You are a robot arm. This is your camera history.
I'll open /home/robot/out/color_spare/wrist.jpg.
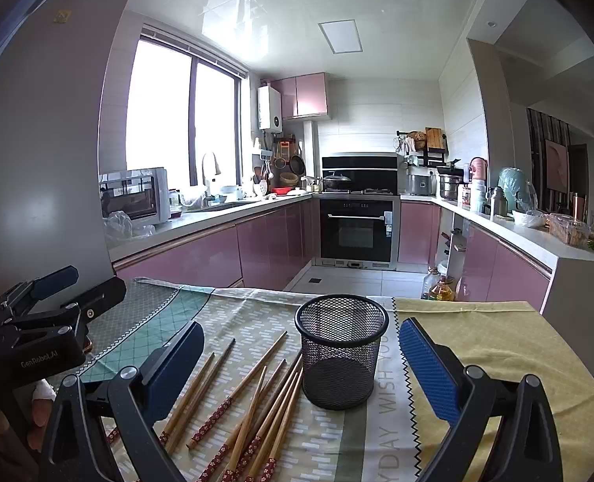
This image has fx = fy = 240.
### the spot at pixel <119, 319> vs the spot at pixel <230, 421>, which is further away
the spot at pixel <119, 319>

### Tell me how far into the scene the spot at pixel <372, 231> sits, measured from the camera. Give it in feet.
about 7.6 ft

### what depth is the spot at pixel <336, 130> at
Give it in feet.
about 8.8 ft

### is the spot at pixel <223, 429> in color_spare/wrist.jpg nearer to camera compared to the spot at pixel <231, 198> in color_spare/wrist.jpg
yes

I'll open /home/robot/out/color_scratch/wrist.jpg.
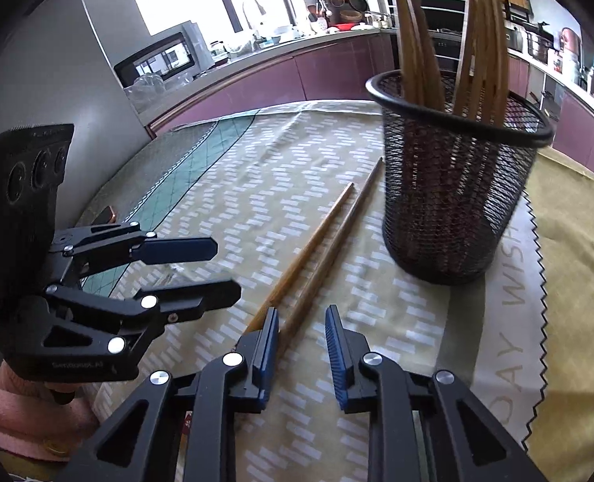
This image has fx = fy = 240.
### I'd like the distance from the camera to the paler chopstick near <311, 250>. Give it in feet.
about 0.5 ft

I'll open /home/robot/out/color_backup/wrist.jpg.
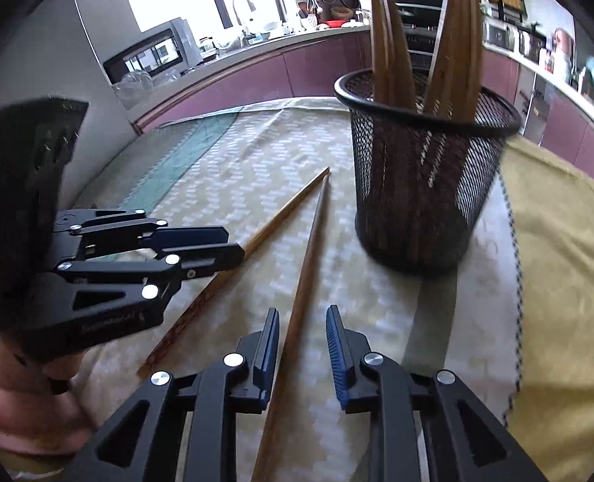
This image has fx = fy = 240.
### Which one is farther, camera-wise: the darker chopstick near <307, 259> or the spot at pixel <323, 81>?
the spot at pixel <323, 81>

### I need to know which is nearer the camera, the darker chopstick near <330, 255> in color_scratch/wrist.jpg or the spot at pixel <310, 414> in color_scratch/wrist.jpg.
the spot at pixel <310, 414> in color_scratch/wrist.jpg

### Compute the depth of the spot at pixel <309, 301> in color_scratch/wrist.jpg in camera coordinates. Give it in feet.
about 0.4 ft

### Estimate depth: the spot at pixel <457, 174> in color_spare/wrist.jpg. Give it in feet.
about 5.3 ft

